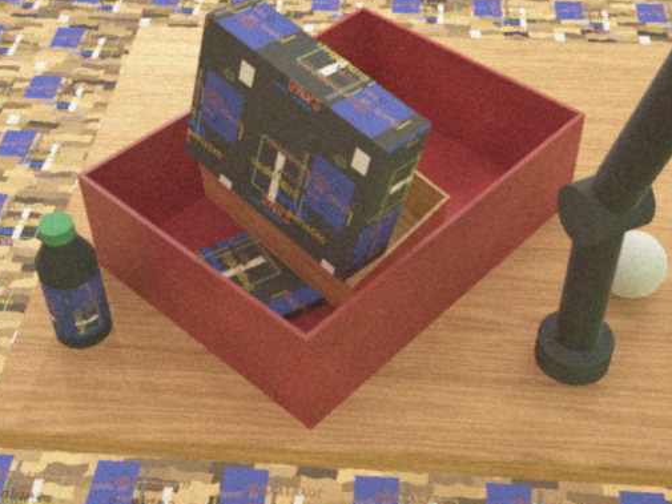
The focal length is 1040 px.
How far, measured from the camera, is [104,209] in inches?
38.32

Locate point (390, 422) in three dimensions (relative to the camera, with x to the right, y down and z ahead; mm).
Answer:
(48, 150, 918)

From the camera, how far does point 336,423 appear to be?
91.8 centimetres

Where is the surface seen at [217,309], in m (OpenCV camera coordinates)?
(-0.104, 0.050, 0.915)

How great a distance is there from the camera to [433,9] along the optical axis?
2.729m

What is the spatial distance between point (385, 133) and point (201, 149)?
224 mm

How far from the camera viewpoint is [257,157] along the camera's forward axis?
0.927m

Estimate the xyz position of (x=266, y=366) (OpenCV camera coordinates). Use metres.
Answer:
(-0.060, 0.099, 0.906)

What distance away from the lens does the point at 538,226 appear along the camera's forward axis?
1.084 metres

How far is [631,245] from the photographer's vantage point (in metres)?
0.977

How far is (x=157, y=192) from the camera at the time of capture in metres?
1.065

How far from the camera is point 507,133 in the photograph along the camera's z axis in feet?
3.671

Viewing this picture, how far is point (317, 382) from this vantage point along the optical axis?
2.880 ft
